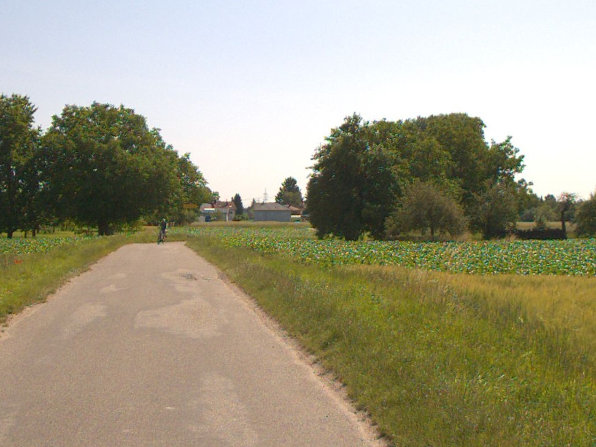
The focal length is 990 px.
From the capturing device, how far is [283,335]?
40.9ft

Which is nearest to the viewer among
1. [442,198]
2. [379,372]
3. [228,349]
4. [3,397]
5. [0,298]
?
[3,397]

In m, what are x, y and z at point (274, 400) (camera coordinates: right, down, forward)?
(-0.20, 1.40, 8.26)

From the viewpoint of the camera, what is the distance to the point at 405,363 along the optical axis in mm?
8757

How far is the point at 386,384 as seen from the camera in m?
8.44

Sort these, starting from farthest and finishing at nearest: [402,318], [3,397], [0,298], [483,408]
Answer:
1. [0,298]
2. [402,318]
3. [3,397]
4. [483,408]

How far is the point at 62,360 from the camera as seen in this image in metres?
10.4

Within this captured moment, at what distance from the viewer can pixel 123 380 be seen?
8.94m

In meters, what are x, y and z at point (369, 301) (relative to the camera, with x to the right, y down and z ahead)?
(0.96, 0.99, 13.51)

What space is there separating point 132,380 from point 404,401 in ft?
8.93

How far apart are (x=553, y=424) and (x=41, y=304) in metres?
12.1

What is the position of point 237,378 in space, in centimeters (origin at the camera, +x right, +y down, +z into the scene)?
(-57, 139, 931)

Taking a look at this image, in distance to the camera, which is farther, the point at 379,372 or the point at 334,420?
the point at 379,372

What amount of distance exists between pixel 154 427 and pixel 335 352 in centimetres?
343

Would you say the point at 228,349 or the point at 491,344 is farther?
the point at 228,349

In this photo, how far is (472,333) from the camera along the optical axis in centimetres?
1081

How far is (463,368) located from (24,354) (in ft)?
16.7

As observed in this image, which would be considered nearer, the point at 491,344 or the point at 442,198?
the point at 491,344

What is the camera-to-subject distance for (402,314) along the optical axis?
11867 mm

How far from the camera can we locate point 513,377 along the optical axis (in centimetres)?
828

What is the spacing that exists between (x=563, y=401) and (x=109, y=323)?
26.1ft

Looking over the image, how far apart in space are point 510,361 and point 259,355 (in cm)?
281

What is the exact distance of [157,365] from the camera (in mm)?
9876
